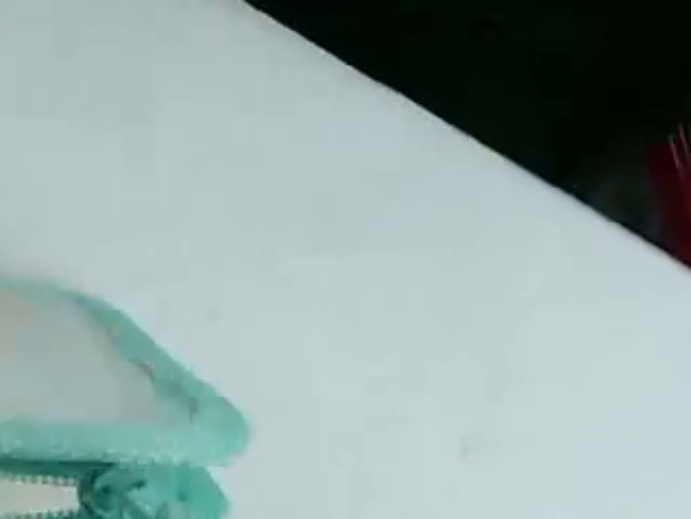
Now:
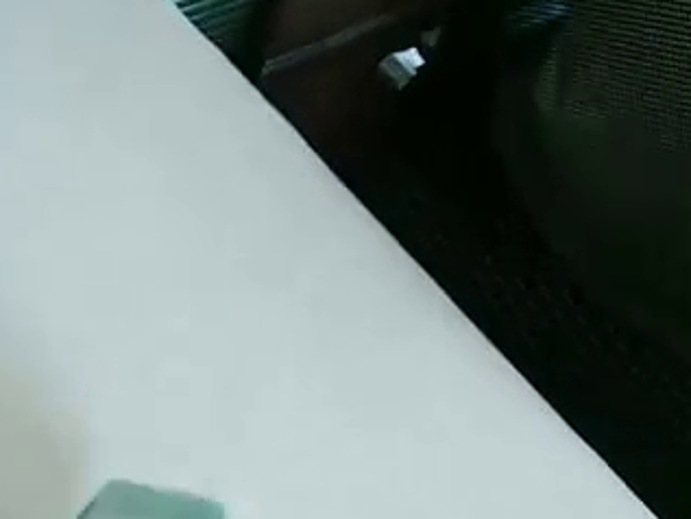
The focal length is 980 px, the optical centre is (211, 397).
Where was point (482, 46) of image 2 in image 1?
out of view
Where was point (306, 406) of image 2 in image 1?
[48, 156]
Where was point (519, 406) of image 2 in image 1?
[310, 70]
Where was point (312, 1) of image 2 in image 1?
out of view
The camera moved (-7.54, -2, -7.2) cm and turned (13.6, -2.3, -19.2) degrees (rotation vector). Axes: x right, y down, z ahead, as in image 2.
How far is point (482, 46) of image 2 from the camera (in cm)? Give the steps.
In image 1: out of view, so can't triangulate
Estimated depth ≈ 71.5 cm
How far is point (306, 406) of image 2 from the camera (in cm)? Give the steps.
In image 1: (48, 156)
Lens distortion: small
Without the rotation = (48, 156) rotated by (-13.6, 2.3, 19.2) degrees = (139, 358)
Disparity in x = 139 - 306 = -167 px
Pixels from centre = 139 - 211 = -72 px
Depth = (focal length · move right - pixels from centre · move ahead) / disparity = (980 · (-7.54) - (-72) · (-7.2)) / (-167) = (-7389.2 - 518.4) / (-167) = -7907.6 / (-167) = 47.4 cm
